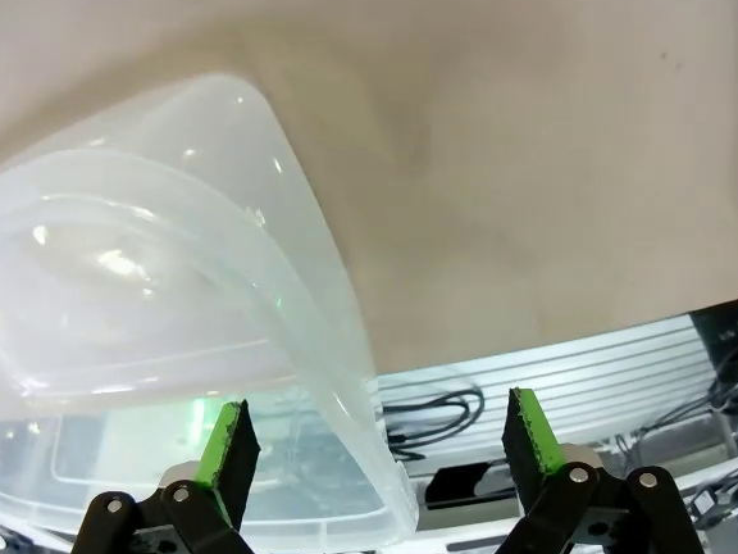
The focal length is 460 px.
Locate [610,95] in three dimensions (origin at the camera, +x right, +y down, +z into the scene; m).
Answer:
(0.087, -0.067, 0.145)

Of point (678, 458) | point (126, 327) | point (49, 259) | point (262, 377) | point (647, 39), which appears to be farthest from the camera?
point (678, 458)

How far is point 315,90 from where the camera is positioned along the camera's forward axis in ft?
0.485

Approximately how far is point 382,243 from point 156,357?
152 millimetres

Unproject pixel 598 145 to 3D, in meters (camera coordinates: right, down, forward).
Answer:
(0.088, -0.051, 0.160)

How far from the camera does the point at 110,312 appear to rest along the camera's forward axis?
0.222m

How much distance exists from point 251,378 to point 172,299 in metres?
0.073

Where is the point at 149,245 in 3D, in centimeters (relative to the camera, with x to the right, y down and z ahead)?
(-9.8, -1.5, 19.1)

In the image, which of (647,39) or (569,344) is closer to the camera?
(647,39)

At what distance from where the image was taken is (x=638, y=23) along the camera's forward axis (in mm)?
124

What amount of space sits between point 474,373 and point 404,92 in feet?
1.365

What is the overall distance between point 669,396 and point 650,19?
24.24 inches

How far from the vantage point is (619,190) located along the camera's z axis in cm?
17.4

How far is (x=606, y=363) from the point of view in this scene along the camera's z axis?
0.503 metres

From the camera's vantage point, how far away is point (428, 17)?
0.130 meters

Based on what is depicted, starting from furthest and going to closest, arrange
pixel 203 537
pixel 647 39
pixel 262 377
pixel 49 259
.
pixel 262 377
pixel 49 259
pixel 647 39
pixel 203 537

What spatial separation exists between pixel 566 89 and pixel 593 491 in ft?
0.422

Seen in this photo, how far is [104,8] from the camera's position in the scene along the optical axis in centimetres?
12.0

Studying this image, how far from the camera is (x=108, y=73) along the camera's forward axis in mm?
137

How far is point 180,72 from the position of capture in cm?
14.0

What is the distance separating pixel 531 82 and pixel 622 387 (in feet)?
1.729

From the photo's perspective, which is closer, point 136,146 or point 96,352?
point 136,146

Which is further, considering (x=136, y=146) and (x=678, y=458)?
(x=678, y=458)
